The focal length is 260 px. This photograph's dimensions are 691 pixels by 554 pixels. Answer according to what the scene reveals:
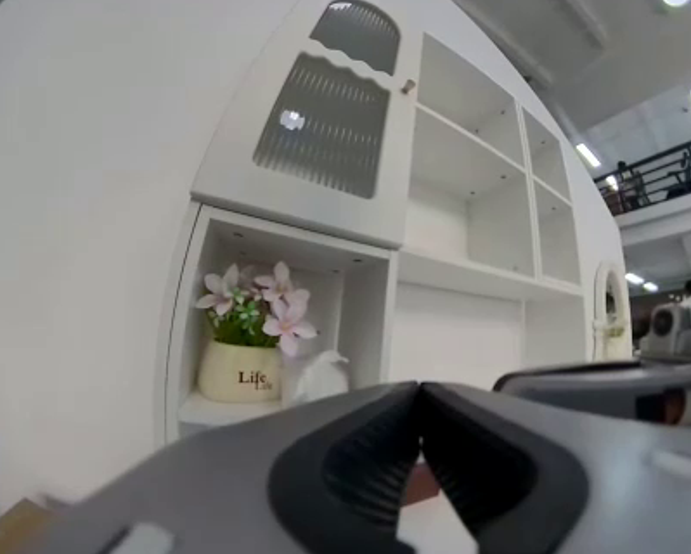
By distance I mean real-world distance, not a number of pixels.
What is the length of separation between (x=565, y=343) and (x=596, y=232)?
129.6cm

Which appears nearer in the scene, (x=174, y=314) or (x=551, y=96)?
(x=174, y=314)

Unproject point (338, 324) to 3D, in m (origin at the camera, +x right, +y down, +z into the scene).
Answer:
(-0.017, 0.105, 0.582)

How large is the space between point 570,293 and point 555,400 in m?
0.758

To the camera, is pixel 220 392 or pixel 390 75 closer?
pixel 220 392

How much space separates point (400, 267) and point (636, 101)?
629.4 cm

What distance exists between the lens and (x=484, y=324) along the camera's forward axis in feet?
2.475

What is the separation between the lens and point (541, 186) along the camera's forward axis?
1.967ft

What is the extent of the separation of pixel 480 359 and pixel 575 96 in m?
6.208

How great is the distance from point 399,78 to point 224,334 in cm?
55.3

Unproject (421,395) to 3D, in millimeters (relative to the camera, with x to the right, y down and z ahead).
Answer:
(32, 54, 109)

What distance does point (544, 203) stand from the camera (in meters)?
0.678

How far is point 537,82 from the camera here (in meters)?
3.483

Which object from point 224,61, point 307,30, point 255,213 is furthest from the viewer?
point 224,61

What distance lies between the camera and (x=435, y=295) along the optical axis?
2.320 ft

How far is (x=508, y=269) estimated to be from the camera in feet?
1.975

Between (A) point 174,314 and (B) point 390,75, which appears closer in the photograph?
(A) point 174,314

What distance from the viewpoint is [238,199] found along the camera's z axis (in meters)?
0.319

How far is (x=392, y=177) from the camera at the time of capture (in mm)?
396

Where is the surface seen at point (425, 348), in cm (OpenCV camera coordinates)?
(20.9, 19.9, 67.6)

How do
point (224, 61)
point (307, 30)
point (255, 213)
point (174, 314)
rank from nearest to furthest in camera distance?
point (174, 314) < point (255, 213) < point (307, 30) < point (224, 61)

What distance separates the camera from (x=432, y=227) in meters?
0.722

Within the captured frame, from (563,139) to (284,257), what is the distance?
2019 mm
